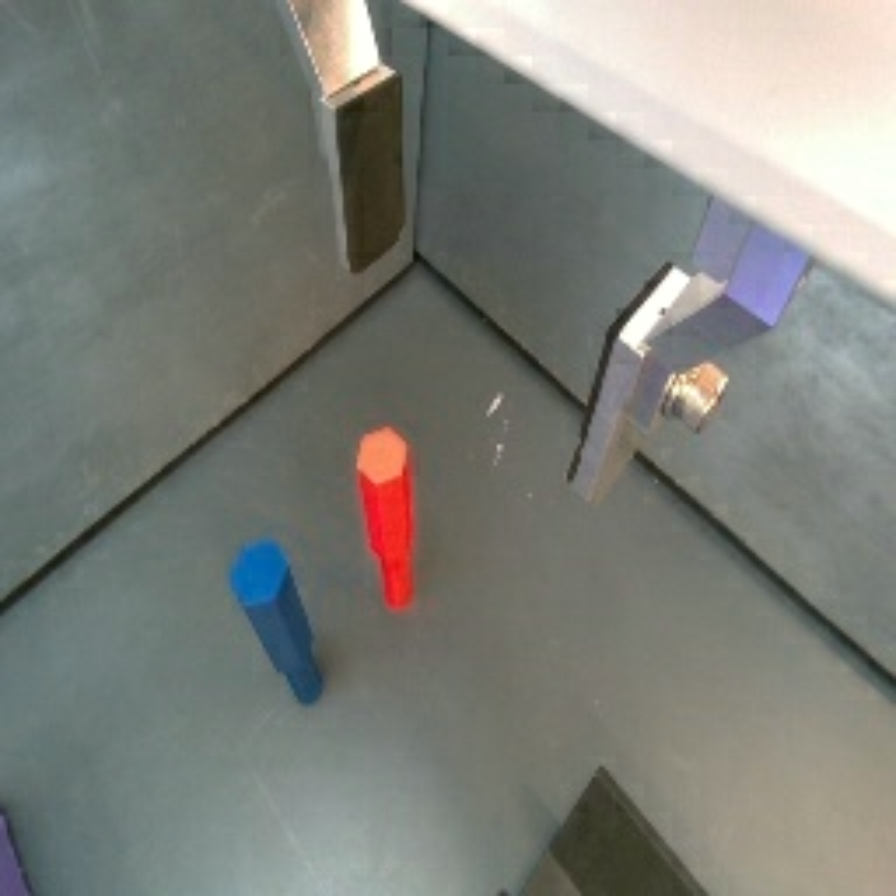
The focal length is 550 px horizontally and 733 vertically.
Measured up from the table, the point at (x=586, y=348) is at 2.8 cm.
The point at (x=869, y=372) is 7.9 cm above the table.
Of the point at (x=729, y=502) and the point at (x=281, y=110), the point at (x=281, y=110) is higher.
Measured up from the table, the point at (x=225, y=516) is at 0.0 cm.
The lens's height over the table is 28.8 cm.
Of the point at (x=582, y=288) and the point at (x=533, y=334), the point at (x=582, y=288) is higher.
